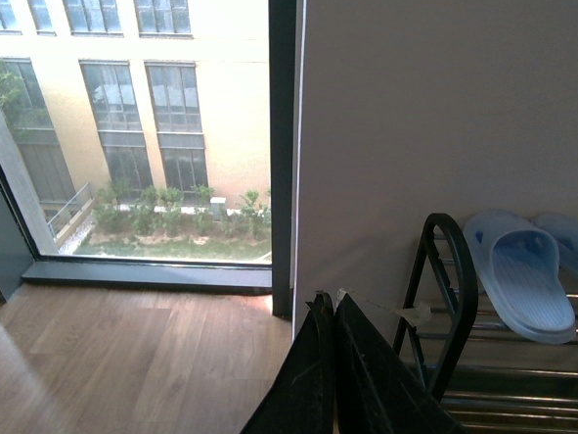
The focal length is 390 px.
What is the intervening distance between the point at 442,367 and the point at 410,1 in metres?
0.425

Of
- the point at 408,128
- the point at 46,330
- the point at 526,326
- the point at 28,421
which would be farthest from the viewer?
the point at 46,330

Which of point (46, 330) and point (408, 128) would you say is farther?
point (46, 330)

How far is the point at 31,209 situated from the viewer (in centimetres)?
108.5

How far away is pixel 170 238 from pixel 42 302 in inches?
15.47

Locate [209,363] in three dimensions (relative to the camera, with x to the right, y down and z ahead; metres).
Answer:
(-0.188, 0.349, 0.924)

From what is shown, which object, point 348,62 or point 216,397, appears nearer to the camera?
point 348,62

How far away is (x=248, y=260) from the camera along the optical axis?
1.141 meters

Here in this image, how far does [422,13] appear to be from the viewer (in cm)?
43.3

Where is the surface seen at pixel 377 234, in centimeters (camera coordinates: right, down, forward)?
(13.7, 2.7, 59.7)

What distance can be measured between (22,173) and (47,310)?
0.371 m

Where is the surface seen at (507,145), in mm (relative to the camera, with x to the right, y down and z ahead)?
(290, -95, 511)

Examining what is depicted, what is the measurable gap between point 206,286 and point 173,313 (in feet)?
0.381

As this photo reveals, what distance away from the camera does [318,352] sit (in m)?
0.074

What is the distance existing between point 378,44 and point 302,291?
0.406m

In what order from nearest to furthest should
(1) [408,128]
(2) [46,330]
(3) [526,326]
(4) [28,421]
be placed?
(3) [526,326] < (1) [408,128] < (4) [28,421] < (2) [46,330]

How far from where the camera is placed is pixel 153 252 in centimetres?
115.3

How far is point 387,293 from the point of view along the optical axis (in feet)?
2.153

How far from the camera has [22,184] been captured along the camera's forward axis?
1.045 m

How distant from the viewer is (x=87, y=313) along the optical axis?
1.053m

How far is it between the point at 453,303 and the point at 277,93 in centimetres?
44.0

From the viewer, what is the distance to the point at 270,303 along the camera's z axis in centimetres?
108.3

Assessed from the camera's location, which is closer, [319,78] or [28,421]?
[319,78]
